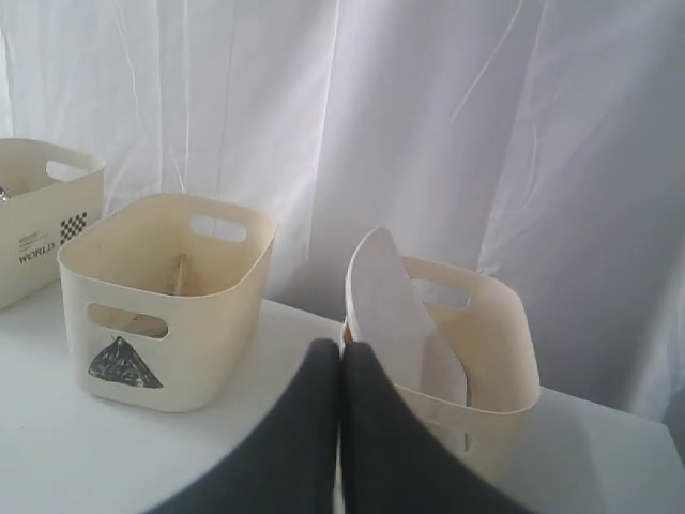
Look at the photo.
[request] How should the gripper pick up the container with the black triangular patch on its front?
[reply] Grip it by its rim or one of the handle cutouts and lift it slowly, keeping it level.
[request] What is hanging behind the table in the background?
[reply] It is a pale curtain or sheet of fabric.
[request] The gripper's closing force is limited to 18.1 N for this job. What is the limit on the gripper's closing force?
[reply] The closing force is limited to 18.1 N.
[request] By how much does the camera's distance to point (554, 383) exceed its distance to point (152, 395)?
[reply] 214 millimetres
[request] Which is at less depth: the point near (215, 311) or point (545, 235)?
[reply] the point near (215, 311)
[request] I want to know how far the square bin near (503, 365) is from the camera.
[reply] 579 millimetres
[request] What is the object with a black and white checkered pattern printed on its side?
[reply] It is a cream-colored bin with handle cutouts.
